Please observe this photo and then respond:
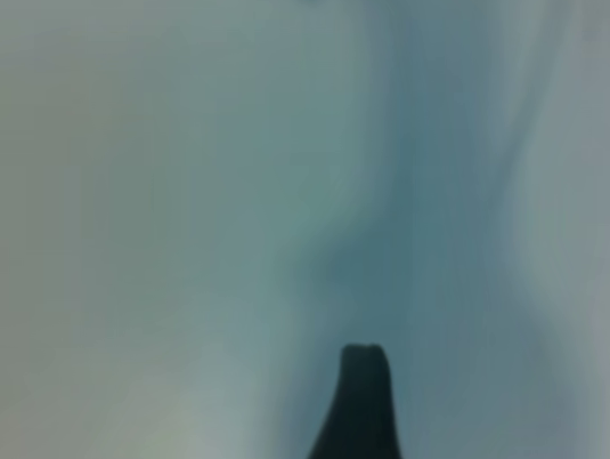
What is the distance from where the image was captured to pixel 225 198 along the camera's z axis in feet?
0.638

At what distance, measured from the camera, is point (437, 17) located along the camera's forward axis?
19.4cm

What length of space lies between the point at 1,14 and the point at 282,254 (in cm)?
11.8

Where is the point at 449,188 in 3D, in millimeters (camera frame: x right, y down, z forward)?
(49, -14, 200)

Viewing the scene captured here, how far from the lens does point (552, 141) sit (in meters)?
0.203

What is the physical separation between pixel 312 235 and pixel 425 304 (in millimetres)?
46

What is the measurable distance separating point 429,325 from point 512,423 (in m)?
0.046

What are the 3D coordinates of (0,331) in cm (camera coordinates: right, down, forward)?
(-10.0, 3.3, 19.3)

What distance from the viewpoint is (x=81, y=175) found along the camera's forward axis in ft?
0.626

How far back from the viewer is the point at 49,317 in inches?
7.64

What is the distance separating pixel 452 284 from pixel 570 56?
88 mm

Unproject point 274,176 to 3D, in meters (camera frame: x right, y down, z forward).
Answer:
(-0.010, -0.018, 0.195)

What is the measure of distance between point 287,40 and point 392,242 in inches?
3.00

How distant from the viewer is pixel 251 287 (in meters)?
0.198

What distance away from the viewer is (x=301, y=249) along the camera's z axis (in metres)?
0.198

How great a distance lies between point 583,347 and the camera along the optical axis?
0.211 meters

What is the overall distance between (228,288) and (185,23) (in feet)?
0.291

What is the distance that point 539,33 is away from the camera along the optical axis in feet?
0.652
